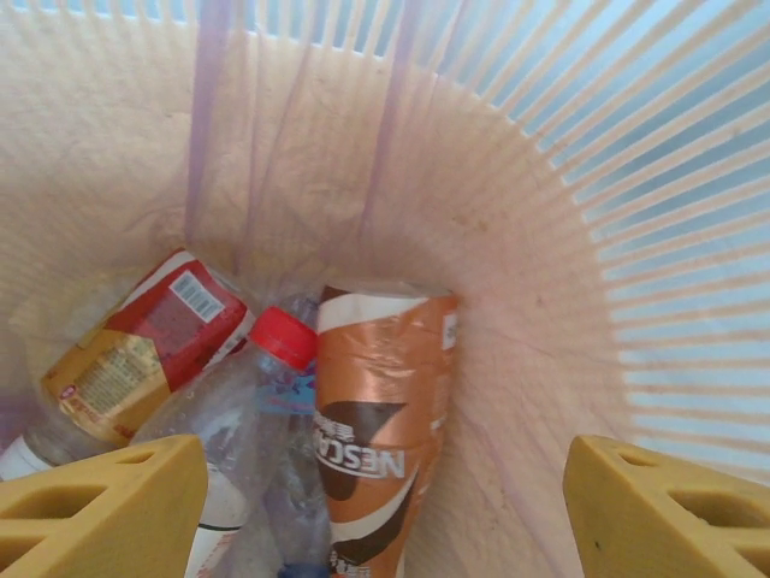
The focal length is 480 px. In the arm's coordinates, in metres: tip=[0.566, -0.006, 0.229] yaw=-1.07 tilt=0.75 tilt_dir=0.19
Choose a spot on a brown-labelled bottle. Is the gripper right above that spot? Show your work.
Brown-labelled bottle: at (379, 446)
Going straight down, the gripper lands at: (315, 426)
Error right in the picture ≈ 0.023 m
Error up in the picture ≈ -0.007 m
Picture right, in the arm's axes = (cos(yaw), sin(yaw)) = (cos(-1.07), sin(-1.07)) = (0.480, -0.877)
Picture up, in the arm's axes = (-sin(yaw), cos(yaw)) = (0.877, 0.480)
Move = error right · picture right + error up · picture up = 0.023 · (0.480, -0.877) + (-0.007) · (0.877, 0.480) = (0.005, -0.024) m
Target = tip + move = (0.566, -0.006) + (0.005, -0.024) = (0.571, -0.030) m
Length of the move = √(0.005² + (-0.024)²) = 0.025 m
Lined up (within 0.02 m)? 0.025 ≥ 0.02, so no
